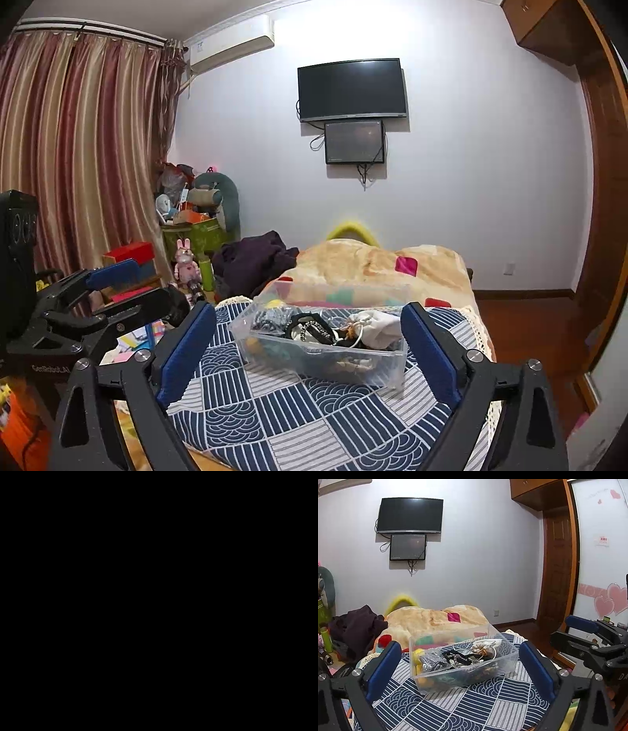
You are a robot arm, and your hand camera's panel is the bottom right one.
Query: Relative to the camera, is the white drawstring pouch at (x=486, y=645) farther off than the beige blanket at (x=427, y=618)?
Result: No
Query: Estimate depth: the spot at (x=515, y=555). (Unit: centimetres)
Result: 200.5 centimetres
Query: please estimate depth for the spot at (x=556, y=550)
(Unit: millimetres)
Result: 1893 millimetres
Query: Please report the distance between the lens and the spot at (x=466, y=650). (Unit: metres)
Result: 0.439 metres
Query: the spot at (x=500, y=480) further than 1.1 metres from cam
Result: Yes
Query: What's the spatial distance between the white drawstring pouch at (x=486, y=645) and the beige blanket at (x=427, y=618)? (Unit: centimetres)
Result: 59.6 centimetres
